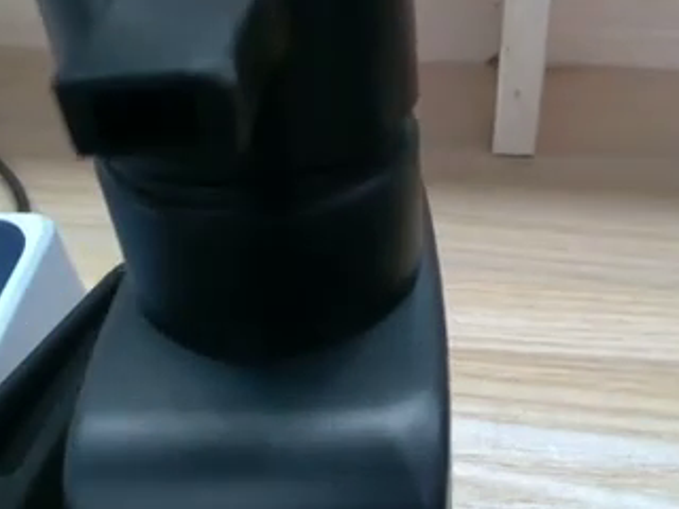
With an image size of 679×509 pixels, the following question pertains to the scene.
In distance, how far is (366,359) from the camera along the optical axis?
66 millimetres

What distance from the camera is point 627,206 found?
10.15 inches

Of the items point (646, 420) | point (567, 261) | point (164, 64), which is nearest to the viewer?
point (164, 64)

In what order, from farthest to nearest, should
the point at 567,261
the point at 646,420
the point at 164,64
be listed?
the point at 567,261 → the point at 646,420 → the point at 164,64

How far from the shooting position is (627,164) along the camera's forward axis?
0.28 metres

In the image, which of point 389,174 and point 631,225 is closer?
point 389,174

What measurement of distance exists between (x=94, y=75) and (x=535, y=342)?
180 millimetres

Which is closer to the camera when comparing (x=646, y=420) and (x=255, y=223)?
(x=255, y=223)

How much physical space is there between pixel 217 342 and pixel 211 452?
0.036ft

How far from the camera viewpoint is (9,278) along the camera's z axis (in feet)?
0.48

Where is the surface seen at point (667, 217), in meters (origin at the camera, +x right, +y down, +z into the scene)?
(0.121, -0.014, 0.250)

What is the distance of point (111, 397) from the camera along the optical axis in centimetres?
6.5

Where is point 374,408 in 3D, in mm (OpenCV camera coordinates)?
(3, 14, 62)

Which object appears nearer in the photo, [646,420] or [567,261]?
[646,420]

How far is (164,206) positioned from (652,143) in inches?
10.96

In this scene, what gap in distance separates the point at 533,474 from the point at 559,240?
0.10 meters

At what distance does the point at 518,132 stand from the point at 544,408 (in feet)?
0.46

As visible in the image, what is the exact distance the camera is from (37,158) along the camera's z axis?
13.07 inches

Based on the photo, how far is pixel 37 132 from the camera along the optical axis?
35.2 centimetres

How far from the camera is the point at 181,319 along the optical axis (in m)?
0.07

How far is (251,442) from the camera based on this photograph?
0.06 metres

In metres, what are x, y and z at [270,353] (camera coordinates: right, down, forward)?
(-0.006, 0.009, 0.067)

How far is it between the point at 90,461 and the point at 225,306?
0.02 m
